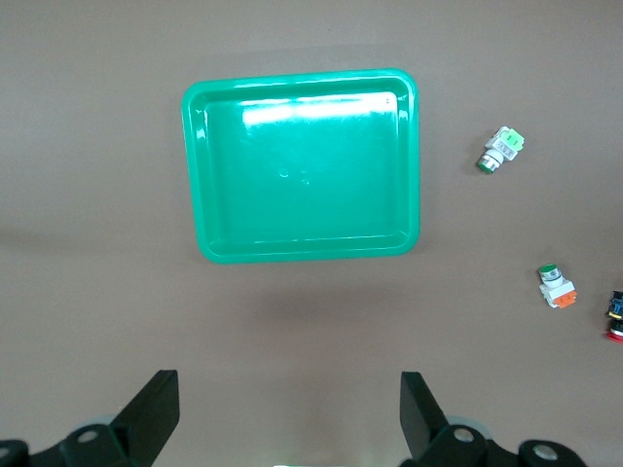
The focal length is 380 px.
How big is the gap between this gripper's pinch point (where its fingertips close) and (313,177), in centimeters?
43.5

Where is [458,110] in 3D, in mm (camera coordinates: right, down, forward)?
(210, -185, 545)

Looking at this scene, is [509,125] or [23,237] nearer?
[509,125]

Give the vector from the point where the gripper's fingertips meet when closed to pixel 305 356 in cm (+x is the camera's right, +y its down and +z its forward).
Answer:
(-0.6, 13.7, 46.9)

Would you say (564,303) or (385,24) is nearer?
(385,24)

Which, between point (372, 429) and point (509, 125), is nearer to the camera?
point (509, 125)

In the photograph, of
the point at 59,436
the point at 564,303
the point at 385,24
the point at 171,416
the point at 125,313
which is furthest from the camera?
the point at 59,436

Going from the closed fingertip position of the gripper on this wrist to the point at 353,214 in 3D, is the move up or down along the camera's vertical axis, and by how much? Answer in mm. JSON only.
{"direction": "up", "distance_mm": 98}

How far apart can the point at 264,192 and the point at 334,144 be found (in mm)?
128

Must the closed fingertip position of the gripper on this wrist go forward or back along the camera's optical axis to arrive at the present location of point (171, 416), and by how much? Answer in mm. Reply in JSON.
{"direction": "back", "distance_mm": 20}

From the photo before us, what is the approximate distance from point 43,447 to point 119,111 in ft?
2.043

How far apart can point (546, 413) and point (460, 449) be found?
69.5 centimetres

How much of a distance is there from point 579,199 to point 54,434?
3.205 ft

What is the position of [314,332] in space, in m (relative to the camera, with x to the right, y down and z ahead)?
(0.000, 0.156, 0.623)

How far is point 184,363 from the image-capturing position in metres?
0.643

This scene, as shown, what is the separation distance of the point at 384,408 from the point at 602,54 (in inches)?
24.81

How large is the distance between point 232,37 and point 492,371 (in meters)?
0.663

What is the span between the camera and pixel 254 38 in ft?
1.752

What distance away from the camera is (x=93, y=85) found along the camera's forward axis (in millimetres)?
554

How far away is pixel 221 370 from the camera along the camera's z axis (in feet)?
2.111

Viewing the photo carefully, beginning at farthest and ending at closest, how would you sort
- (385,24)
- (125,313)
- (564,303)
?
(125,313)
(564,303)
(385,24)

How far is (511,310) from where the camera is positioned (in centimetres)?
60.5

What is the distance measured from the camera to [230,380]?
2.124ft

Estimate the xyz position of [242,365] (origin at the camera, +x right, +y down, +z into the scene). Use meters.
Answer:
(-0.122, 0.217, 0.640)

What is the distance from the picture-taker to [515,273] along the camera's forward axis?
593mm

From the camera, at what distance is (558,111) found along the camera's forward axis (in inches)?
21.30

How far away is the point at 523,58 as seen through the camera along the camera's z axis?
1.732ft
